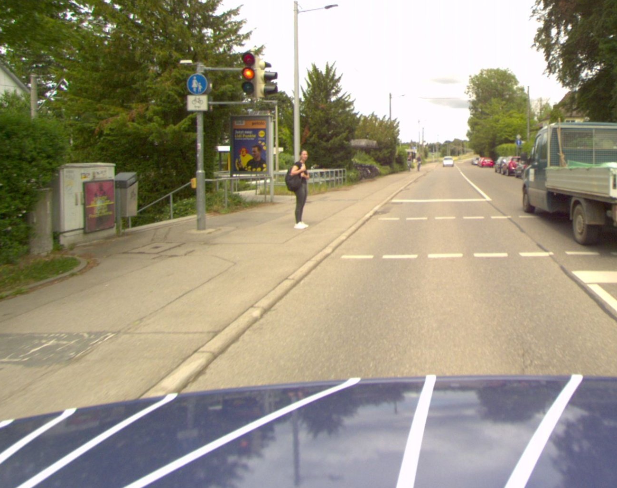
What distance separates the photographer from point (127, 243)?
31.8 ft

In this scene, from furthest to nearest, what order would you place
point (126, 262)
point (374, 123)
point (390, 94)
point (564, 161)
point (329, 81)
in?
point (390, 94)
point (374, 123)
point (329, 81)
point (126, 262)
point (564, 161)

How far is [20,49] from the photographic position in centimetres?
692

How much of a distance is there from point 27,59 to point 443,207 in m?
10.3

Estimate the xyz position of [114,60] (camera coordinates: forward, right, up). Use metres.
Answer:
(12.25, -4.78, 4.76)

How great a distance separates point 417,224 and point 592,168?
4341 millimetres

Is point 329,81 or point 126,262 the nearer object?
point 126,262

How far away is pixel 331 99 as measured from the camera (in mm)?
22149

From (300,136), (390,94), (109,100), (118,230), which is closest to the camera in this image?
(118,230)

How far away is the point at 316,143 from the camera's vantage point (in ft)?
76.1

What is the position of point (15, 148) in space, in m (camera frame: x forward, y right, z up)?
(7.33, -3.92, 1.44)

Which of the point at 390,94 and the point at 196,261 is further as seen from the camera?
the point at 390,94

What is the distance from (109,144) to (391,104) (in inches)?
1612

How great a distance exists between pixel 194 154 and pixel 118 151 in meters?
1.78

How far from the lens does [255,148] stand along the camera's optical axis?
15136 millimetres

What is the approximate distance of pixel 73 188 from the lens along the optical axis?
8550 mm

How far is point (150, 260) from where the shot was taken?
8202 mm

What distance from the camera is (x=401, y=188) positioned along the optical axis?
21131 mm

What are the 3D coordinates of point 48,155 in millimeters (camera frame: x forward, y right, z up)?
(7754, -3732, 1425)

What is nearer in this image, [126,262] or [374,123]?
[126,262]

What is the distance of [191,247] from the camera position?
9.05 metres

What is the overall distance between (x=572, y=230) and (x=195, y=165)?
10.4 meters

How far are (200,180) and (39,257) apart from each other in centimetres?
659
